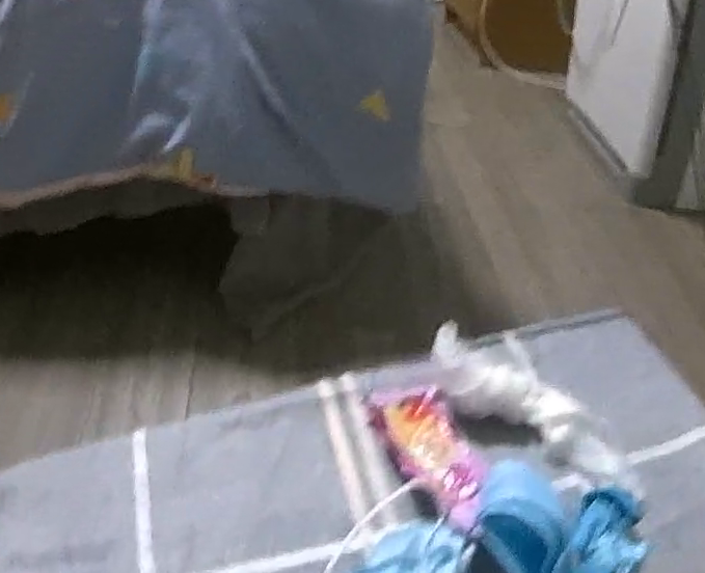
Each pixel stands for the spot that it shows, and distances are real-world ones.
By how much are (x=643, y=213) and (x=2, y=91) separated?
973 mm

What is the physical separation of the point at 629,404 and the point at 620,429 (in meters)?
0.023

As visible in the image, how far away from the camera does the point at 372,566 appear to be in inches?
10.09

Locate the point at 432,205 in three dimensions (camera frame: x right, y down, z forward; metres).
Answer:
(0.126, -0.131, 1.006)

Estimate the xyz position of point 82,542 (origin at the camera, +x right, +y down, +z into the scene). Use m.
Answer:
(-0.146, 0.134, 0.302)

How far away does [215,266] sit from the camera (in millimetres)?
872

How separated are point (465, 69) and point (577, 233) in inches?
29.30

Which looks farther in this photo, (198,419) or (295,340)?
(295,340)

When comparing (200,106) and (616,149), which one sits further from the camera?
(616,149)

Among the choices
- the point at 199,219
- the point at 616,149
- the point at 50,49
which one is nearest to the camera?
the point at 50,49

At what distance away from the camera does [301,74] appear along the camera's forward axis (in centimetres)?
60.0

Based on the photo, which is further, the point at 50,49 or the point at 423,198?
the point at 423,198

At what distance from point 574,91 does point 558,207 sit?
39.6 centimetres

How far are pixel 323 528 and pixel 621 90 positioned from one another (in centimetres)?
101.0

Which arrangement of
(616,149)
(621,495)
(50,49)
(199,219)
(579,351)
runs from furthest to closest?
(616,149)
(199,219)
(50,49)
(579,351)
(621,495)

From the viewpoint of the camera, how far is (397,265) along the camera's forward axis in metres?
0.879

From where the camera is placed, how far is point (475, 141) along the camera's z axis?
119.7 centimetres

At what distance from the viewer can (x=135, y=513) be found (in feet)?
1.044

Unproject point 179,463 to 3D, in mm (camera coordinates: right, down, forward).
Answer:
(-99, 99, 344)

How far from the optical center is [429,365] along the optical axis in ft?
1.271

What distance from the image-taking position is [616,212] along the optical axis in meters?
1.027

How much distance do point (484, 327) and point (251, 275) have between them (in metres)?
0.291

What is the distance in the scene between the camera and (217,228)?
3.102 feet
